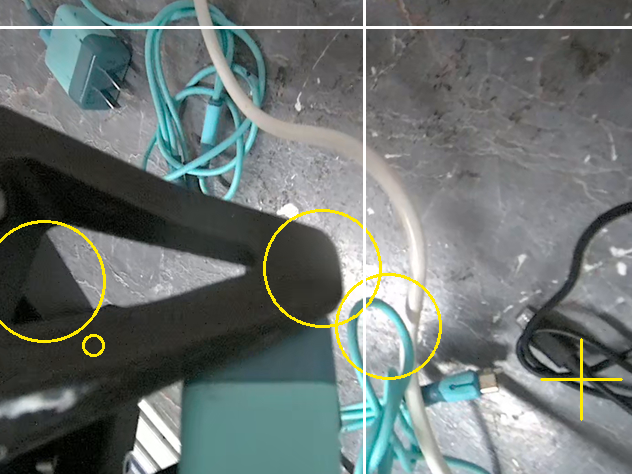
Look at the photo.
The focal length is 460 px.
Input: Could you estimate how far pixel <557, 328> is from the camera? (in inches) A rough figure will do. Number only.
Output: 8
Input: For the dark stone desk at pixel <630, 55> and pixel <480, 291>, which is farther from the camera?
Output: pixel <480, 291>
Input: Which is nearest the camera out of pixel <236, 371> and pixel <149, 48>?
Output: pixel <236, 371>
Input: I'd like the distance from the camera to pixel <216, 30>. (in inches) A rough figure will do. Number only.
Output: 9
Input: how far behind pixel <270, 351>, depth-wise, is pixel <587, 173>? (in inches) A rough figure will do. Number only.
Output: 4
